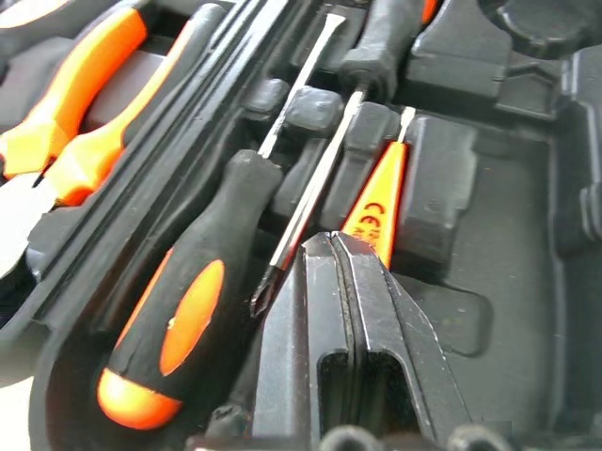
Q1. Measure how much further back point <169, 338> is relative to point <353, 397>. Reply in plain English.
A1. With point <353, 397> set to zero depth, point <169, 338> sits at 24 mm.

Q2. How far off is point <62, 51> from whoever took this picture? Reply in plain English.
A2. The camera's distance to point <62, 51> comes out to 148 mm.

Q3. How much distance lies between point <55, 164> and point <353, 397>, point to point? Reply in plain English.
A3. The direct distance between point <55, 164> and point <353, 397> works out to 117 mm.

Q4. What depth would a depth sensor at the camera report for point <65, 411>? Reply in plain English.
A4. Point <65, 411> appears at a camera distance of 88 mm.

Q5. Work out how far point <55, 164> is from the camera's viewpoint. Reply in plain English.
A5. From the lens, point <55, 164> is about 121 mm away.

Q6. If you measured from the camera, would point <167, 361> or point <17, 72> be closer? Reply in plain English.
A6. Comparing how far point <167, 361> and point <17, 72> are from the camera, the nearer is point <167, 361>.

Q7. If you measured straight from point <65, 411> to point <169, 338> with a ruler, what would you get? Reply in plain English.
A7. The estimated distance from point <169, 338> to point <65, 411> is 29 mm.

